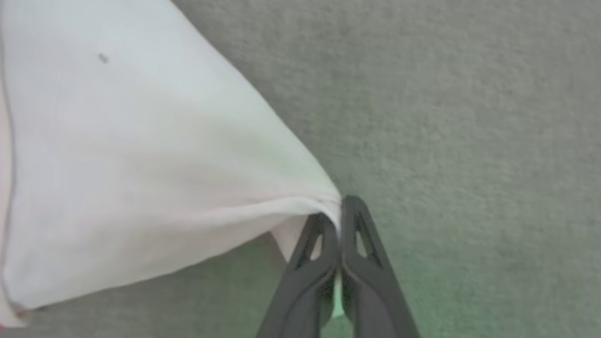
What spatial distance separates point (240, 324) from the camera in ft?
0.381

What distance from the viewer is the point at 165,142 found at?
107mm

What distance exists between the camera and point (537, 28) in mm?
148

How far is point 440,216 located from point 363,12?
0.078 m

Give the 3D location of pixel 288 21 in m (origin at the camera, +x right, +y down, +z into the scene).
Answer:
(-0.004, -0.051, 0.129)

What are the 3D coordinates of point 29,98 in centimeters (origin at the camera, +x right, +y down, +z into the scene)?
(-7.5, -2.0, 10.7)

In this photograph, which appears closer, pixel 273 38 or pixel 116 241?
pixel 116 241

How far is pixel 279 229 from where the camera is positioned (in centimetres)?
11.3

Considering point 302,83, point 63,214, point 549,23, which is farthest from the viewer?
point 549,23

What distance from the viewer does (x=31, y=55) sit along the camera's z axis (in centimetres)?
10.8

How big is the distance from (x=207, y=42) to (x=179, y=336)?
8.6 centimetres

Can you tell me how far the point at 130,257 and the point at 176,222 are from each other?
15 millimetres

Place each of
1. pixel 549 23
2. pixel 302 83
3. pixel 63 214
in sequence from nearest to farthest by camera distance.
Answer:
pixel 63 214, pixel 302 83, pixel 549 23

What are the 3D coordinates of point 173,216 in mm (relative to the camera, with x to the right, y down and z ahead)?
(-35, 13, 107)

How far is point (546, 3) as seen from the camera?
15.2 cm

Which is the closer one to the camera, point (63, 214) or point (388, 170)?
point (63, 214)

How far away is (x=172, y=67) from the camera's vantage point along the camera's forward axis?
0.108 metres

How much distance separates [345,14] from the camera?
5.23 inches

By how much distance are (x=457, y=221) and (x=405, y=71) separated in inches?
2.20

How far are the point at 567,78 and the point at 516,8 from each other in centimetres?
3.6

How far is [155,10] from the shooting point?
0.111 m

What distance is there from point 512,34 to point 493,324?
111mm

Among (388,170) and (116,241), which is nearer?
(116,241)
